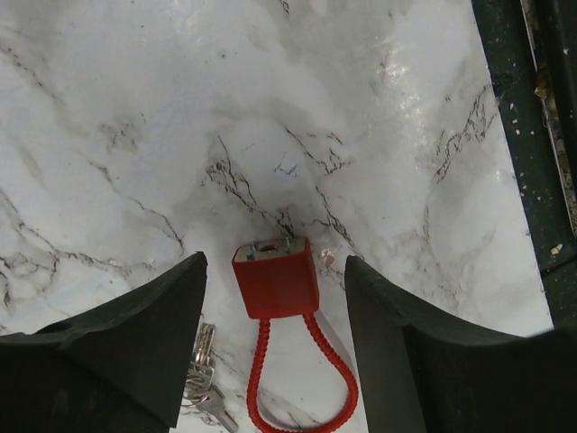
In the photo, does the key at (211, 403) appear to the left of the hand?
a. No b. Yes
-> b. Yes
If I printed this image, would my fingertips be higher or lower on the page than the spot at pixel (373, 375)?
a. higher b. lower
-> a. higher
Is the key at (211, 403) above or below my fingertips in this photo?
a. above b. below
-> b. below
